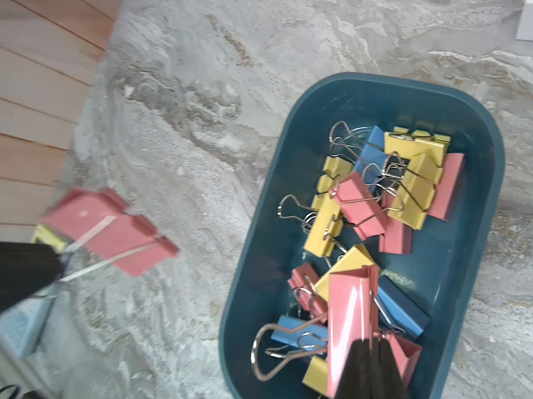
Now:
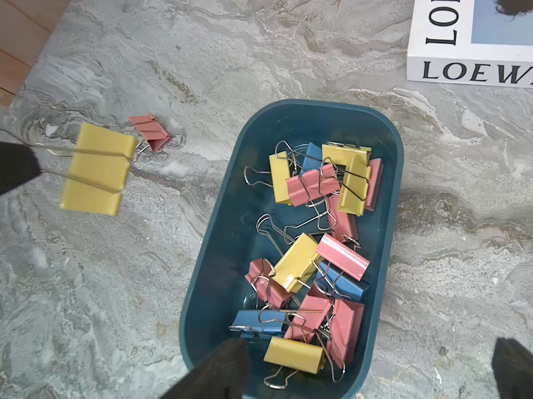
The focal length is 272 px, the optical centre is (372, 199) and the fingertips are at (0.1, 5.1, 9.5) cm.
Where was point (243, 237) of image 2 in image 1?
[290, 235]
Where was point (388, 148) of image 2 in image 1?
[473, 140]
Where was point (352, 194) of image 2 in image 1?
[412, 201]
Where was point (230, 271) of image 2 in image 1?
[275, 271]
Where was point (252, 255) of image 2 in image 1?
[299, 255]
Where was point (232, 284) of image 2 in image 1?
[276, 285]
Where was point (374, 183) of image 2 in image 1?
[450, 187]
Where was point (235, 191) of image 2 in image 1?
[281, 186]
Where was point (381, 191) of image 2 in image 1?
[458, 200]
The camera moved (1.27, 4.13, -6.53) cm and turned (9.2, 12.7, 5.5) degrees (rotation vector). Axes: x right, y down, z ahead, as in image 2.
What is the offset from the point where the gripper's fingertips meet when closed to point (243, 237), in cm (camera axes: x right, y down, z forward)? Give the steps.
Same point in image 1: (290, 235)
Lens distortion: small
Without the rotation = (290, 235) rotated by (-9.2, -12.7, -5.5) degrees = (220, 299)
Parallax in y = 299 - 237 = 62 px
Pixels from centre = 299 - 199 = 100 px
Depth = (focal length * move down - pixels from centre * move ahead) / parallax = (272 * 4.13 - 100 * (-6.53)) / 62 = (1123.36 - (-653)) / 62 = 1776.36 / 62 = 28.7 cm
Right of the camera ~ -13.6 cm
Down from the camera ~ 3.8 cm
From the fingertips = (right, down, depth) - fingertips = (-13.6, 3.8, 28.7) - (0.1, 5.1, 9.5) = (-13.7, -1.3, 19.2) cm
Between the fingers? no
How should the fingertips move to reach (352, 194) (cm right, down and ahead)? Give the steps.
Same point in image 1: (412, 201)
Lens distortion: small
Without the rotation = (412, 201) rotated by (-9.2, -12.7, -5.5) degrees = (354, 244)
Parallax in y = 244 - 194 = 50 px
Pixels from centre = 244 - 199 = 45 px
Depth = (focal length * move down - pixels from centre * move ahead) / parallax = (272 * 4.13 - 45 * (-6.53)) / 50 = (1123.36 - (-293.85)) / 50 = 1417.21 / 50 = 28.3 cm
Right of the camera = (x - centre x) * depth / focal length = (352 - 372) * 28.3 / 272 = -2.1 cm
Down from the camera = (y - centre y) * depth / focal length = (194 - 199) * 28.3 / 272 = -0.5 cm
From the fingertips = (right, down, depth) - fingertips = (-2.1, -0.5, 28.3) - (0.1, 5.1, 9.5) = (-2.2, -5.6, 18.8) cm
Between the fingers? no
